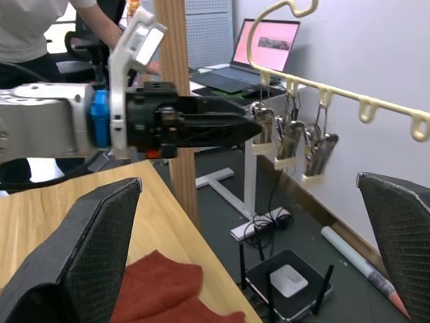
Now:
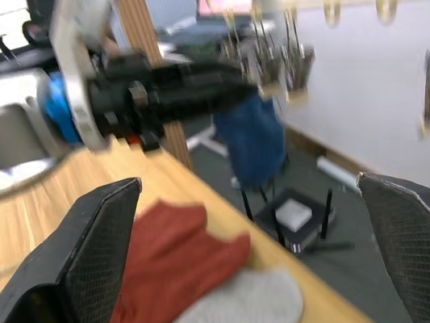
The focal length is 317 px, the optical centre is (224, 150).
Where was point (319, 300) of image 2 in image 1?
out of view
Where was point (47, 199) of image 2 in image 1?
[41, 217]
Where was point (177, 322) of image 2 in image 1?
out of view
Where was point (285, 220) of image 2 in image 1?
[279, 285]
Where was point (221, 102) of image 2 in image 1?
moved
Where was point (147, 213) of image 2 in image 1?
[140, 261]
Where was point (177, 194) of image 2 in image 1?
[177, 246]
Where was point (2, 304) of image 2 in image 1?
on the gripper
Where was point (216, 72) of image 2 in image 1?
moved
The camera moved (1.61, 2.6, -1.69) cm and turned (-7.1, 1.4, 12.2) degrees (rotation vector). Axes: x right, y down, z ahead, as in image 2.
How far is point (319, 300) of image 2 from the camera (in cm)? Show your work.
Match in image 1: out of view, so can't triangulate
Depth: about 30.7 cm
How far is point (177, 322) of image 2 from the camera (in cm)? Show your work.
Match in image 1: out of view, so can't triangulate
Depth: about 29.9 cm
